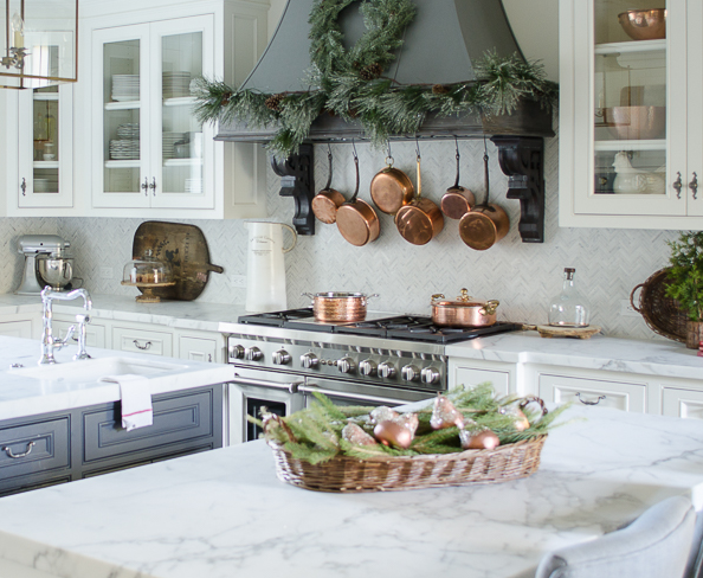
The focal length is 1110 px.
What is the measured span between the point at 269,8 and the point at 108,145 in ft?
3.60

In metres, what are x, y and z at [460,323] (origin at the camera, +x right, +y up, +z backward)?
(0.44, -0.14, -4.57)

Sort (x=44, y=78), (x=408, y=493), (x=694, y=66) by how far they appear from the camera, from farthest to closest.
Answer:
1. (x=694, y=66)
2. (x=44, y=78)
3. (x=408, y=493)

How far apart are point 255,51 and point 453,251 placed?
143 cm

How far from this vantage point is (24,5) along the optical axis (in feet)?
10.6

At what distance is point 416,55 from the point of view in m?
4.51

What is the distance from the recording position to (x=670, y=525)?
65.8 inches

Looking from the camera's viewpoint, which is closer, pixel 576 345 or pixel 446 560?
pixel 446 560

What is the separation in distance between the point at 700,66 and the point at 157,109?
8.70 feet

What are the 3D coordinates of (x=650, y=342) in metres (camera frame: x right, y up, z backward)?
(1.14, -0.20, -4.35)

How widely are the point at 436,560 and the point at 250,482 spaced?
563 mm

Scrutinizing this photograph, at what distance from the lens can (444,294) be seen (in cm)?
500

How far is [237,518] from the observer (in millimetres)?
1962

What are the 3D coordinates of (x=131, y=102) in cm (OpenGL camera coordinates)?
(-112, 95, -558)

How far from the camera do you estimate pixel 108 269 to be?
631 cm

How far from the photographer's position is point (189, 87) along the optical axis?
5.35 metres

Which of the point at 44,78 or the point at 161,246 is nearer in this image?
the point at 44,78

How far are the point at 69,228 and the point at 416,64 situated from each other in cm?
288

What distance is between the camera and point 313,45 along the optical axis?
15.6 feet

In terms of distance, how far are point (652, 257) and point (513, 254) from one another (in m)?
0.59

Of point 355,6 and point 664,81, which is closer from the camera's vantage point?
point 664,81

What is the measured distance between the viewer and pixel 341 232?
520 cm

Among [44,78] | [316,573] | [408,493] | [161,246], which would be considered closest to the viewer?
[316,573]
